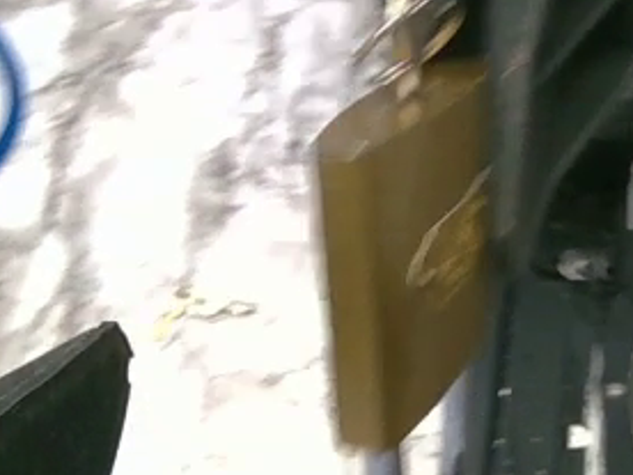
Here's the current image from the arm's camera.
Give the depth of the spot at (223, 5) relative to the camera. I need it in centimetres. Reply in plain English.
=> Looks like 77.7 cm.
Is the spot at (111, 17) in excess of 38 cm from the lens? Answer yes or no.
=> Yes
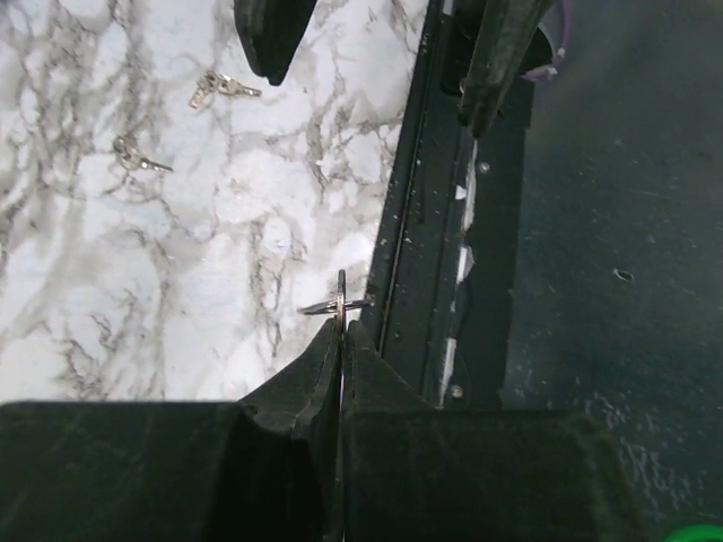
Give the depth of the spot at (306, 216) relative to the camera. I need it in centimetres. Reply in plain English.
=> Looks like 42.2 cm.
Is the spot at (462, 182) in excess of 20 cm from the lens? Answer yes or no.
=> Yes
